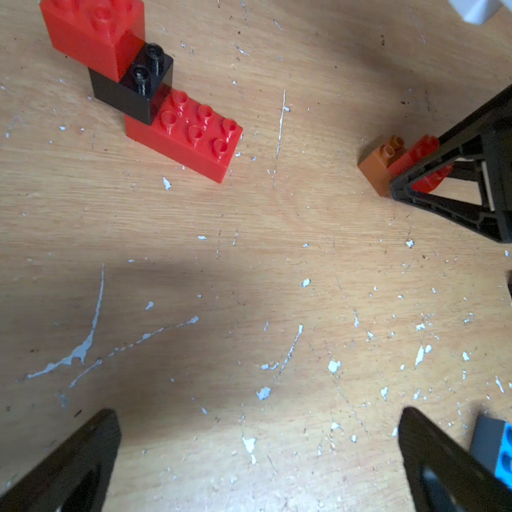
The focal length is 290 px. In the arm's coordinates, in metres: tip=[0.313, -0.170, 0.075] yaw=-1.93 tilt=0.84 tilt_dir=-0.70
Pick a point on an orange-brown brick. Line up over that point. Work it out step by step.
Orange-brown brick: pixel (374, 166)
Going straight down, the gripper lands at: (209, 397)
Gap right in the image ≈ 0.119 m
Gap up in the image ≈ 0.150 m
Image right, in the arm's axes = (cos(yaw), sin(yaw)) = (cos(-1.93), sin(-1.93)) = (-0.352, -0.936)
Image up, in the arm's axes = (-sin(yaw), cos(yaw)) = (0.936, -0.352)
Move = gap right * image right + gap up * image up = 0.119 * (-0.352, -0.936) + 0.150 * (0.936, -0.352) = (0.099, -0.164) m
New position = tip + move = (0.313, -0.170) + (0.099, -0.164) = (0.412, -0.334) m
Length of the move = sqrt(0.099^2 + (-0.164)^2) = 0.192 m
Lined up before moving (within 0.02 m)? 0.192 >= 0.02, so no
